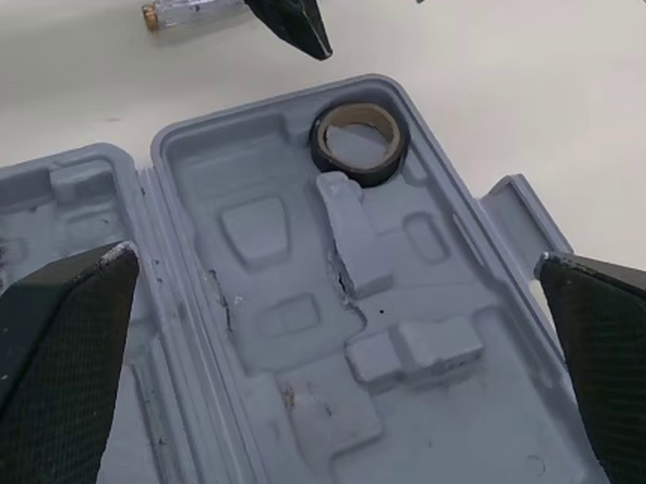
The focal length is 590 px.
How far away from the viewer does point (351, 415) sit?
210mm

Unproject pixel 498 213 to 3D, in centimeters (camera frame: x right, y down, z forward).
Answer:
(7.0, -1.1, 24.1)

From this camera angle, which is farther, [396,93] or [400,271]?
[396,93]

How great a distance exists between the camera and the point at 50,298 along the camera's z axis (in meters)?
0.070

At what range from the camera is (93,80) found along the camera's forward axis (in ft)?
0.938

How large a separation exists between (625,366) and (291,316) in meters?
0.158

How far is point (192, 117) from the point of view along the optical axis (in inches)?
10.92

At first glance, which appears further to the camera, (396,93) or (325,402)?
(396,93)

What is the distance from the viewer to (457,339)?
0.220 m

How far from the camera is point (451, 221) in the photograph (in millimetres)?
249

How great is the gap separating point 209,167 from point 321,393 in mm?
110

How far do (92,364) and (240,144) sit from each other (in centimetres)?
19.6

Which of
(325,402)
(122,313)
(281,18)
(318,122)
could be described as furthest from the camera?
(318,122)

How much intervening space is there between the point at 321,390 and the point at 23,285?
0.153 meters

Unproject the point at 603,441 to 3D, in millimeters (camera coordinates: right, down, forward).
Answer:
(40, 28, 86)

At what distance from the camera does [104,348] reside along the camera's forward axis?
0.084m

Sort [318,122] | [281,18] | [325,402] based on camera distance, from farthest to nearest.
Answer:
[318,122]
[325,402]
[281,18]

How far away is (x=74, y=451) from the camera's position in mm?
73

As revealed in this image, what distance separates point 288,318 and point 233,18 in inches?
6.92

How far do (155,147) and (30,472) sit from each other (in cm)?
20.1

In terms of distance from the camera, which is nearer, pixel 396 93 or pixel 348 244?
pixel 348 244

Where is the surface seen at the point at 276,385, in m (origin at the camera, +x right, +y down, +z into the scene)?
(-0.017, 0.051, 0.210)

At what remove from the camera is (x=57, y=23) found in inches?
12.01
